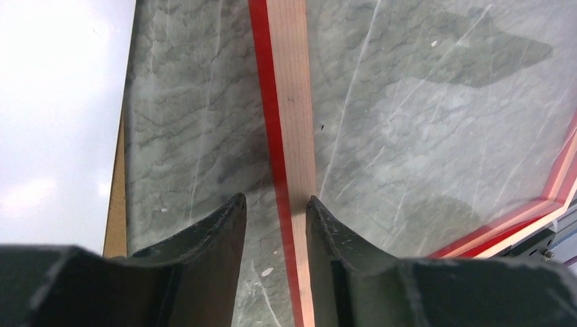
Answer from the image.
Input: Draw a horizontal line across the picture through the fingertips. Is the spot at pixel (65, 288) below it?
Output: yes
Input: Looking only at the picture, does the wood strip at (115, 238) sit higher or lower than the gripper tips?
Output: lower
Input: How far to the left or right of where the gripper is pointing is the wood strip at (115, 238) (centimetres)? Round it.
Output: 7cm to the left
